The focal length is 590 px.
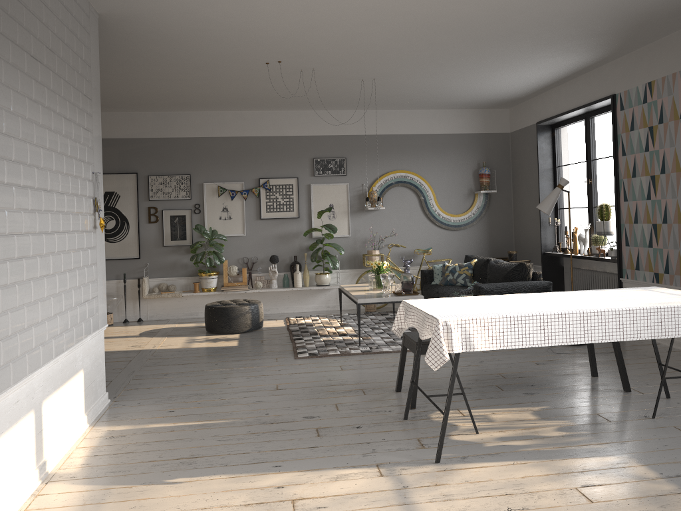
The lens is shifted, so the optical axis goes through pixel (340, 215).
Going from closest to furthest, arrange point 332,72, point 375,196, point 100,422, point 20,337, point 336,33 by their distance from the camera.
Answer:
point 20,337
point 100,422
point 336,33
point 332,72
point 375,196

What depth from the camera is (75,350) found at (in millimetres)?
3817

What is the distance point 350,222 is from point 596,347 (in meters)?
4.05

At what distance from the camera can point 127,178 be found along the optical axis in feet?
27.6

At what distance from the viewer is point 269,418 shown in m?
4.01

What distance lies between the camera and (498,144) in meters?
9.21

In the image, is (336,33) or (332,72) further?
(332,72)

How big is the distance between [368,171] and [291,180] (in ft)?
3.86

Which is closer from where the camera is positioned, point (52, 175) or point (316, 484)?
point (316, 484)

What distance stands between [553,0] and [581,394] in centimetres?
301

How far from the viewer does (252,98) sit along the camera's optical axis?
7.86m

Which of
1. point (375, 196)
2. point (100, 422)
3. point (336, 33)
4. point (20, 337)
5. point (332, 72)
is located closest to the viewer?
point (20, 337)

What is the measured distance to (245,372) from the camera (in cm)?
526

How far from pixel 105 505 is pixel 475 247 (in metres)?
7.14

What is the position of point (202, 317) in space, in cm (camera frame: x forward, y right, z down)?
(853, -200, 147)

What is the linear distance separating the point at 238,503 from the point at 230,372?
101 inches

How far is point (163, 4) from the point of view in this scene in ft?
14.5

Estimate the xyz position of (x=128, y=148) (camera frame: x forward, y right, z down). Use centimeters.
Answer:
(845, -304, -96)

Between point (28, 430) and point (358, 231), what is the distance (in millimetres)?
6209

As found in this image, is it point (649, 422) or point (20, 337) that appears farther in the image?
point (649, 422)

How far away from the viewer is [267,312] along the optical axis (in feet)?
28.4

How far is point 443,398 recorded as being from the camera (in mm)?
4315

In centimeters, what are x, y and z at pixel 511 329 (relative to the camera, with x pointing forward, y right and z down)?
(320, 93, 62)
